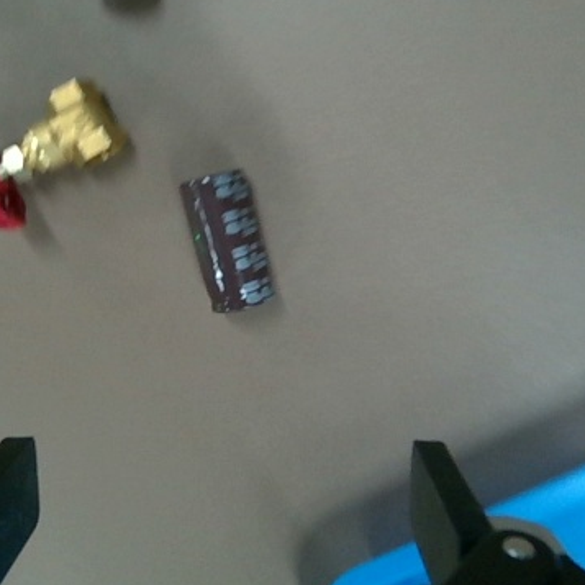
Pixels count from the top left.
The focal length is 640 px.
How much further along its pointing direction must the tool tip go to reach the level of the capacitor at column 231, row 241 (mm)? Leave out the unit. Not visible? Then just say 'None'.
119
